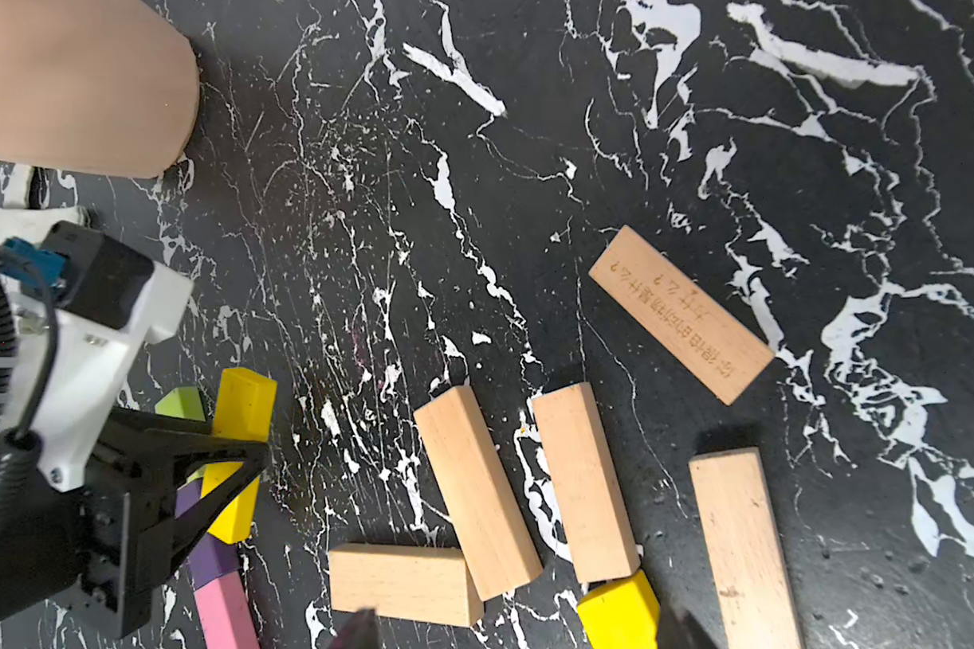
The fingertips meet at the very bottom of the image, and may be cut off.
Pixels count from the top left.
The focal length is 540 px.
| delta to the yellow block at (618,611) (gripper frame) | right 3.7 centimetres, down 10.3 centimetres, forward 8.4 centimetres |
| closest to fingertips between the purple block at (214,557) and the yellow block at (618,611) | the yellow block |
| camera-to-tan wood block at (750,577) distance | 19.5 centimetres |
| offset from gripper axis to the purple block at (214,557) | left 19.8 centimetres, down 18.3 centimetres |
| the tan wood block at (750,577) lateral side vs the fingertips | right |
